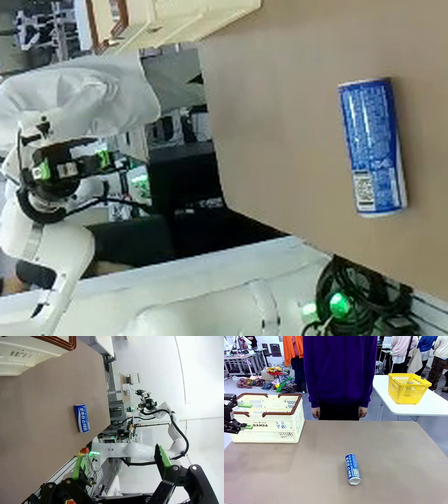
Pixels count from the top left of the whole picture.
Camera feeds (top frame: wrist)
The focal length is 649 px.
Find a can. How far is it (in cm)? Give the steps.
Location: (370, 145)
Edges: (364, 81), (381, 215)
Size in pixels = sqrt((381 - 364)^2 + (215 - 81)^2) = 135 px
True size ≈ 13.3 cm
Distance from the camera = focal length * true size / size in pixels = 649 * 13.3 / 135 = 63.9 cm
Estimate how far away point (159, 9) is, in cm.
85.5
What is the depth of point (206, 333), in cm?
108.4
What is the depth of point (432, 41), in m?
0.537
